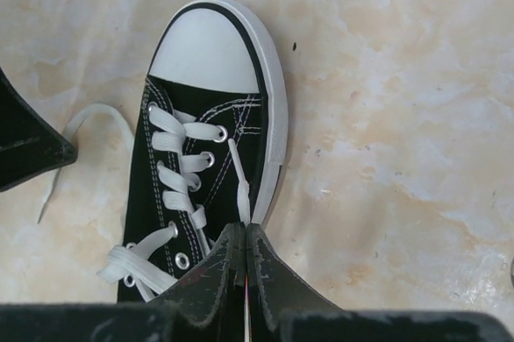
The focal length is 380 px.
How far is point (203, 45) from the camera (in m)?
0.21
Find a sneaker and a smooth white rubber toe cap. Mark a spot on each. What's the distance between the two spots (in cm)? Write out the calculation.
Sneaker: at (210, 141), depth ≈ 21.0 cm
Smooth white rubber toe cap: at (202, 58), depth ≈ 20.7 cm
Difference across the image ≈ 4.5 cm
Depth difference = 21.0 − 20.7 = 0.3 cm
Straight-line distance = √(difference across the image² + depth difference²) = √(4.5² + 0.3²) = 4.5 cm
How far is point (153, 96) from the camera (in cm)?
21.3
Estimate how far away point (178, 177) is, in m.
0.20
